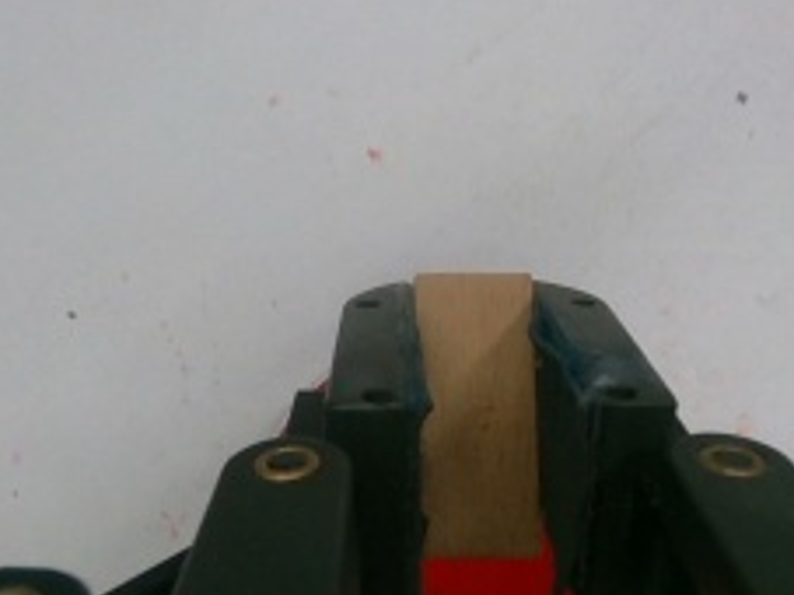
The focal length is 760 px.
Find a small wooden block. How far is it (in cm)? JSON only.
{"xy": [473, 306], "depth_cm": 10.7}
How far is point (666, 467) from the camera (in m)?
0.08
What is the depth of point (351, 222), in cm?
18.5
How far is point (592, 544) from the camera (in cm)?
8.7
